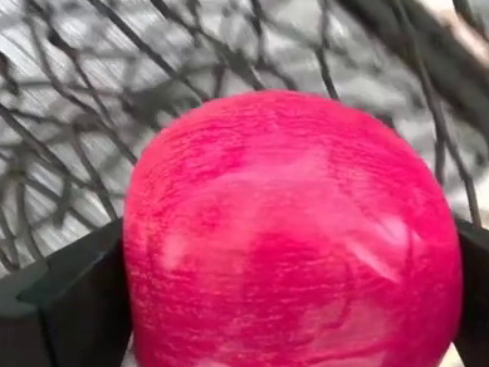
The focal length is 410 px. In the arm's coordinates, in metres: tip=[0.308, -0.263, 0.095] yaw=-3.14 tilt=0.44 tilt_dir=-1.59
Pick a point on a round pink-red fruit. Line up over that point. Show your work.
Round pink-red fruit: pixel (293, 240)
Where the gripper would land: (283, 224)
Gap right in the image ~ -0.003 m
Gap up in the image ~ 0.001 m
Image right, in the arm's axes = (cos(yaw), sin(yaw)) = (cos(-3.14), sin(-3.14)) = (-1.000, -0.002)
Image up, in the arm's axes = (-sin(yaw), cos(yaw)) = (0.002, -1.000)
Move = gap right * image right + gap up * image up = -0.003 * (-1.000, -0.002) + 0.001 * (0.002, -1.000) = (0.003, -0.001) m
Target = tip + move = (0.308, -0.263) + (0.003, -0.001) = (0.311, -0.264) m
Distance to move = sqrt(0.003**2 + (-0.001)**2) = 0.003 m
Lined up before moving (within 0.02 m)? 0.003 < 0.02, so yes
